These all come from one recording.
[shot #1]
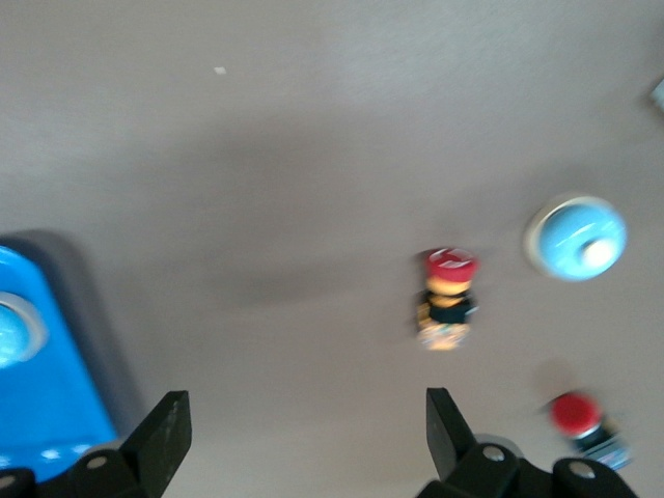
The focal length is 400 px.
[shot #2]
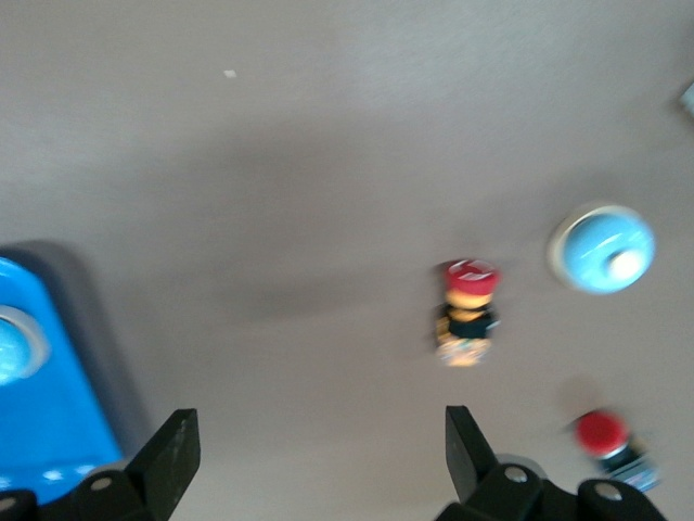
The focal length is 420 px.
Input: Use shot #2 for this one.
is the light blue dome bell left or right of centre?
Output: right
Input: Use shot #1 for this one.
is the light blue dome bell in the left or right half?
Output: right
